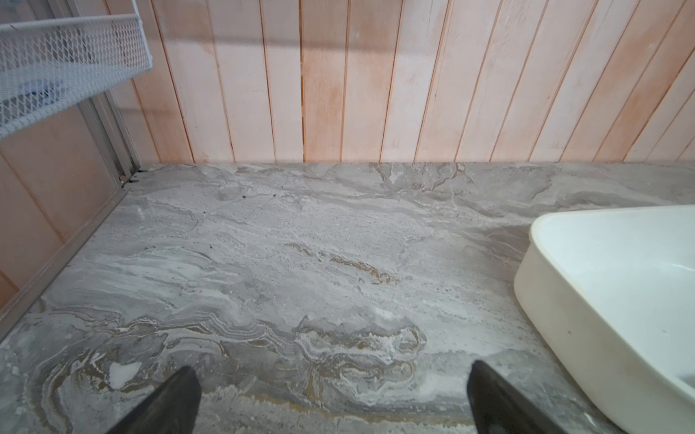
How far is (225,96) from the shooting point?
1.235 feet

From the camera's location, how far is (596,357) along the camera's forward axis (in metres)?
0.181

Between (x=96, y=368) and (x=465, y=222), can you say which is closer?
(x=96, y=368)

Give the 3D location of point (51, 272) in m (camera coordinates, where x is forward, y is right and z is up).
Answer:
(0.238, -0.277, -0.048)

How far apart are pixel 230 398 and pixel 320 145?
34.4cm

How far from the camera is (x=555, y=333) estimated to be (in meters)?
0.210

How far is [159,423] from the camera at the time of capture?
6.8 centimetres

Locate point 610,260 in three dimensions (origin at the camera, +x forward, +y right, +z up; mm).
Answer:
(277, 252, -39)

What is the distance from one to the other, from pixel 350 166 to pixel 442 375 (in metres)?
0.305

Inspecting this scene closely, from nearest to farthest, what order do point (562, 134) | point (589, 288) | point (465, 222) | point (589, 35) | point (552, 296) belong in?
point (552, 296), point (589, 288), point (465, 222), point (589, 35), point (562, 134)

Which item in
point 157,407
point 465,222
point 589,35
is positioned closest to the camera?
point 157,407

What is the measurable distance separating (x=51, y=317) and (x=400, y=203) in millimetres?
360

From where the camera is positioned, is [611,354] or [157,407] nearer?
[157,407]

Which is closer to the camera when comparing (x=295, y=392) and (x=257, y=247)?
(x=295, y=392)

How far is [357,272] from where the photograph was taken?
270 millimetres

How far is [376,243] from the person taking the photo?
0.996ft

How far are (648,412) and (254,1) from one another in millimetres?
484

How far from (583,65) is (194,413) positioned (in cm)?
62.0

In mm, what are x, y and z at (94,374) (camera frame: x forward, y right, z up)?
(178, -176, -102)

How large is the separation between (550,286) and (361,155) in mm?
316

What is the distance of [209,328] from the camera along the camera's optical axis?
0.212m

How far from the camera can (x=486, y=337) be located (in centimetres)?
22.8

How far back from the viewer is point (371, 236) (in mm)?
312
